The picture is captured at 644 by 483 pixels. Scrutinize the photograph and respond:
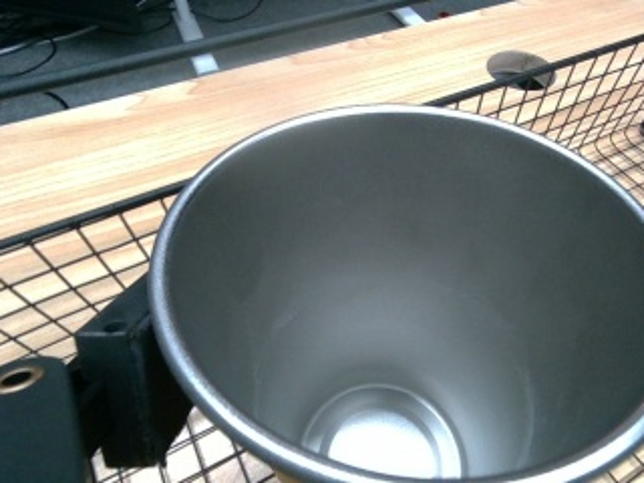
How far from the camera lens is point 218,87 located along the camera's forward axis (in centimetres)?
29.8

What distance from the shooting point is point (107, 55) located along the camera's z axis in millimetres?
1466

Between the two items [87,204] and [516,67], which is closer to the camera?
[87,204]

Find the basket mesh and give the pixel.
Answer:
(634,172)

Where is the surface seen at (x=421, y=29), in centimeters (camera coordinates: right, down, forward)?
(7.8, -16.7, 33.7)

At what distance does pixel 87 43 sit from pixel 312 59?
4.969 feet

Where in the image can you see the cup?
(413, 302)

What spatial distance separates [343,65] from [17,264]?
0.229m

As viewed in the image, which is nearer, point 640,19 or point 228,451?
point 228,451

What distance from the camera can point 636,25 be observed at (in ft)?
1.102

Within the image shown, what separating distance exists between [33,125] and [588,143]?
0.338 metres

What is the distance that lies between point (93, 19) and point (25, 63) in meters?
0.292

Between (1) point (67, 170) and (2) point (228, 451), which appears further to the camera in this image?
(1) point (67, 170)

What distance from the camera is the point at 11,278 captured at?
0.704 feet

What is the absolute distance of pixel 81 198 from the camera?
0.796 ft

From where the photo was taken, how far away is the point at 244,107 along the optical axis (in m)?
0.284

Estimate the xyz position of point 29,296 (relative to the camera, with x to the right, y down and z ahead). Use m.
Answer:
(-0.132, 0.025, 0.208)

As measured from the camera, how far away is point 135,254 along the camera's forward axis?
22.0 centimetres

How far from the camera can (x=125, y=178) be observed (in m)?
0.250

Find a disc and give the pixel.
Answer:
[520, 67]
